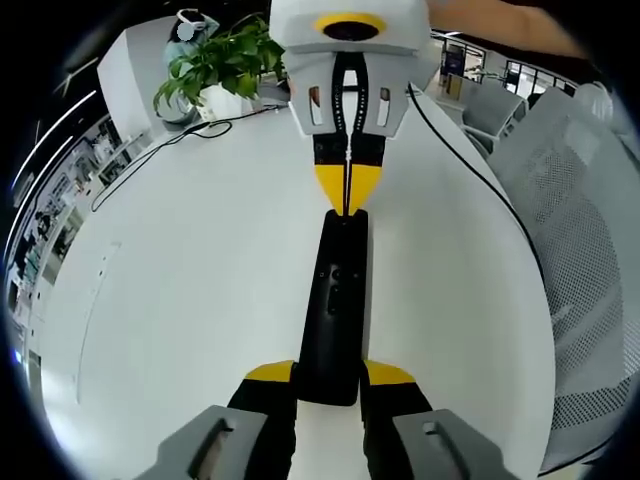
**Question:** Which is closer to where the photo was taken from, the spot at pixel (381, 82) or the spot at pixel (417, 279)?
**Answer:** The spot at pixel (381, 82).

**Question:** Give me the range from the camera to the spot at pixel (238, 243). (Unit: centimeters)
**Answer:** ~18.9cm.

**Question:** distance camera the spot at pixel (190, 378)
(Unit: centimeters)
**Answer:** ~11.8cm.

**Question:** Find the depth of the spot at pixel (304, 211). (Unit: centimeters)
**Answer:** ~20.5cm.

**Question:** i need the depth for the spot at pixel (352, 87)
(Unit: centimeters)
**Answer:** ~50.0cm.

**Question:** How far away does the spot at pixel (272, 139) sit from the point where this was shot in centimeters?
**Answer:** ~31.5cm.

